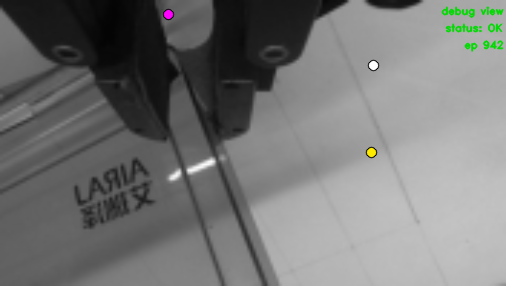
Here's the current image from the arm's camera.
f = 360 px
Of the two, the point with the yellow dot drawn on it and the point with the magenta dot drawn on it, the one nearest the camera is the point with the magenta dot drawn on it.
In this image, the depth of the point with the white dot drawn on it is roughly 14 centimetres.
